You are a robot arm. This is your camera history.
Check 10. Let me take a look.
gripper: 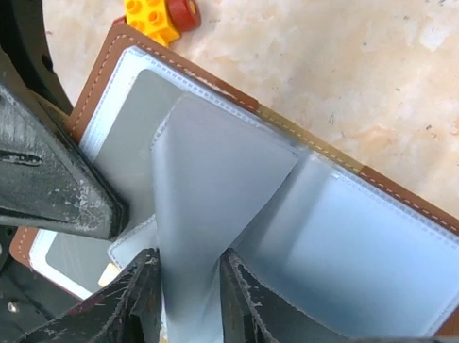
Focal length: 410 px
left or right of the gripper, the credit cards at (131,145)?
left
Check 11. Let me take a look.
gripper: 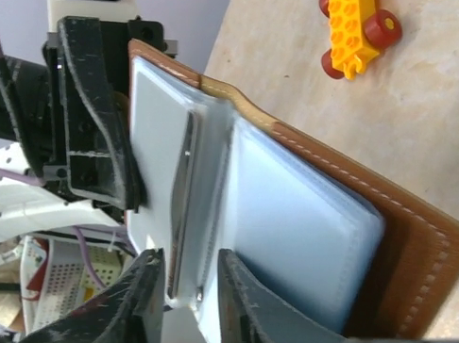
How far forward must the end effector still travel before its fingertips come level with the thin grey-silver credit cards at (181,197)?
approximately 1.3 cm
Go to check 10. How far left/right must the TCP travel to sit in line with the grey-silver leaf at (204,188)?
0.6 cm right
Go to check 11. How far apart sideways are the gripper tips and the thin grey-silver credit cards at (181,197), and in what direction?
0.2 cm left
